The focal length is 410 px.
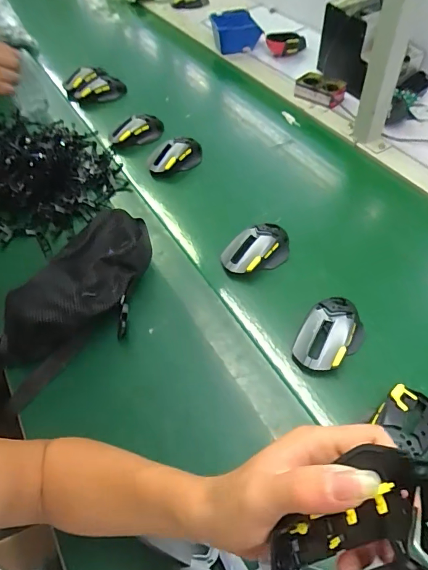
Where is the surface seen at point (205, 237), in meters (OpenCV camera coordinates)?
(-0.017, -0.088, 0.754)

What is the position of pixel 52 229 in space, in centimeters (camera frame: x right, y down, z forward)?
(-26.8, -9.2, 67.7)

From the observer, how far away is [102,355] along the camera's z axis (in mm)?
534

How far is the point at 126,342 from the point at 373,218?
466 mm

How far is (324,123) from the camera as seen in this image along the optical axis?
818mm

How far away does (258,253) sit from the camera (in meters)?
0.589

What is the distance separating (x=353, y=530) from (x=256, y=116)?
32.25 inches

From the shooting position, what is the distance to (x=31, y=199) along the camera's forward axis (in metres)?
0.694

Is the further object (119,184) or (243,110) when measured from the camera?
(243,110)

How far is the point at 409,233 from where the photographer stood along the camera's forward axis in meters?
0.675

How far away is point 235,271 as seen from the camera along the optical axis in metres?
0.594

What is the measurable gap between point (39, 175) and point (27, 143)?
104 mm

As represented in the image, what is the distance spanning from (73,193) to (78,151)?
0.364ft

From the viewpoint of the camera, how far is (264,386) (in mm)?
505

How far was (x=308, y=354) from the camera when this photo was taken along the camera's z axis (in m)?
0.515

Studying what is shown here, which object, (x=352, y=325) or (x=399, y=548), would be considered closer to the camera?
(x=399, y=548)

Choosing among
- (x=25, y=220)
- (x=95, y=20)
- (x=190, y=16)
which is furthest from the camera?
(x=95, y=20)

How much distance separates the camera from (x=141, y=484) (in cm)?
29.9

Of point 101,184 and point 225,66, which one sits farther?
point 225,66

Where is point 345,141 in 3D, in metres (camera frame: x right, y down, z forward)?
(0.252, -0.276, 0.782)

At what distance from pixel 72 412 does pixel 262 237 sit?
351 millimetres

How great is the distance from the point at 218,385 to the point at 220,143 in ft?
1.787

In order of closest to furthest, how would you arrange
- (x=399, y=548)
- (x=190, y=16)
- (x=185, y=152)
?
(x=399, y=548) < (x=185, y=152) < (x=190, y=16)
